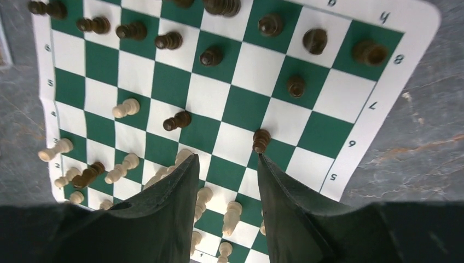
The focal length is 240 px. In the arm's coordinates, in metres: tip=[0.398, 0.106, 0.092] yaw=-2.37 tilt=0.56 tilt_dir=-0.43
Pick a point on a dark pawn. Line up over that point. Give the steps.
Dark pawn: pixel (179, 121)
Going straight down, the gripper lands at: (247, 121)
Offset right in the image: about -0.061 m
Offset up in the image: about 0.001 m
Image right, in the arm's axes = (cos(yaw), sin(yaw)) = (cos(-2.37), sin(-2.37)) = (-0.717, -0.697)
Image up, in the arm's axes = (-sin(yaw), cos(yaw)) = (0.697, -0.717)
Move = offset right * image right + offset up * image up = -0.061 * (-0.717, -0.697) + 0.001 * (0.697, -0.717) = (0.044, 0.042) m
New position = tip + move = (0.398, 0.106) + (0.044, 0.042) = (0.442, 0.148) m
Distance to move = sqrt(0.044^2 + 0.042^2) = 0.061 m
Lined up before moving (within 0.02 m)? 0.061 >= 0.02, so no
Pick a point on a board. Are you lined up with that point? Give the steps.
Board: pixel (100, 69)
Going straight down, the gripper lands at: (247, 121)
Offset right in the image: about -0.147 m
Offset up in the image: about 0.045 m
Image right, in the arm's axes = (cos(yaw), sin(yaw)) = (cos(-2.37), sin(-2.37)) = (-0.717, -0.697)
Image up, in the arm's axes = (-sin(yaw), cos(yaw)) = (0.697, -0.717)
Move = offset right * image right + offset up * image up = -0.147 * (-0.717, -0.697) + 0.045 * (0.697, -0.717) = (0.137, 0.070) m
New position = tip + move = (0.398, 0.106) + (0.137, 0.070) = (0.535, 0.176) m
Distance to move = sqrt(0.137^2 + 0.070^2) = 0.154 m
Lined up (within 0.02 m)? 0.154 >= 0.02, so no
